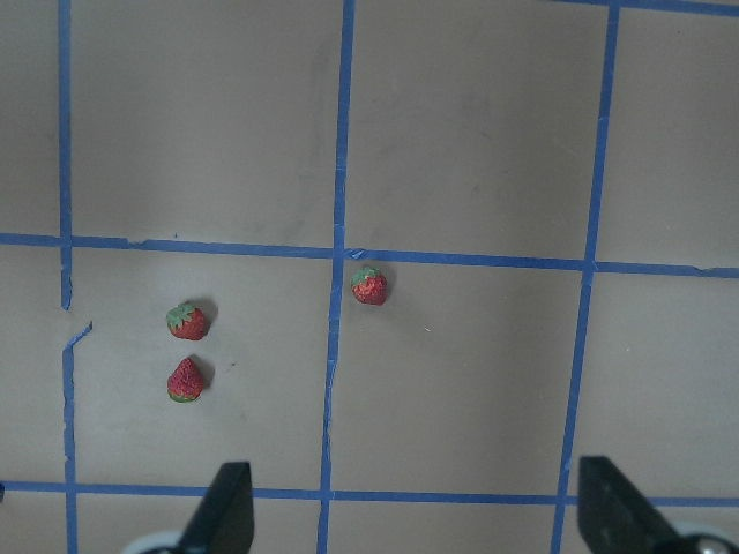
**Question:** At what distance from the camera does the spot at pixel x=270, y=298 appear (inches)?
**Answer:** The camera is 19.4 in from the spot at pixel x=270, y=298.

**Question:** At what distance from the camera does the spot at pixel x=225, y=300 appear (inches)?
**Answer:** The camera is 19.3 in from the spot at pixel x=225, y=300.

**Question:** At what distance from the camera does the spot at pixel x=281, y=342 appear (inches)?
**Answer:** The camera is 19.6 in from the spot at pixel x=281, y=342.

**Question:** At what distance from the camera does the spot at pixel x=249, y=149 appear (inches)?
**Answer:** The camera is 18.6 in from the spot at pixel x=249, y=149.

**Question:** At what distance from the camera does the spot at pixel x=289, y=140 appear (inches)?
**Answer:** The camera is 18.7 in from the spot at pixel x=289, y=140.

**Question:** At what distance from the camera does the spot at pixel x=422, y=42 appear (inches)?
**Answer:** The camera is 18.4 in from the spot at pixel x=422, y=42.

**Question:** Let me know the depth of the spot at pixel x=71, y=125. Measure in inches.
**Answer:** It's about 18.2 in away.

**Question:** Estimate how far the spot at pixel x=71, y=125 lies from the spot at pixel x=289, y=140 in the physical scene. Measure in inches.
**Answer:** Just about 7.4 in.

